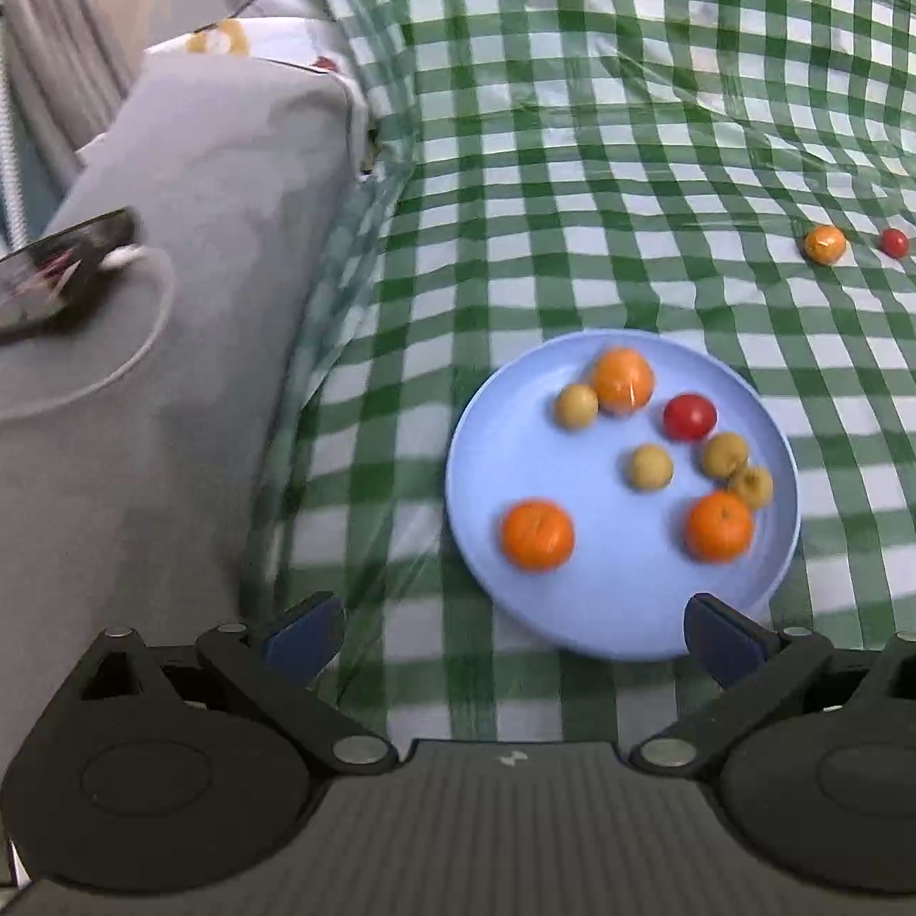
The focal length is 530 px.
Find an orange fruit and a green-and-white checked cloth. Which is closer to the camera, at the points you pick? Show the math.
Orange fruit: at (537, 533), depth ~ 25.4 cm
Green-and-white checked cloth: at (623, 163), depth ~ 44.1 cm
Comparison: 25.4 < 44.1
Answer: orange fruit
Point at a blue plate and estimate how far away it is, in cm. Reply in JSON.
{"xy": [620, 596], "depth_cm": 26.3}
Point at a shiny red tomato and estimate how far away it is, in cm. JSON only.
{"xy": [690, 415], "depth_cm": 29.1}
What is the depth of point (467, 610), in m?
0.265
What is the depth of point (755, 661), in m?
0.095
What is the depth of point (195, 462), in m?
0.217
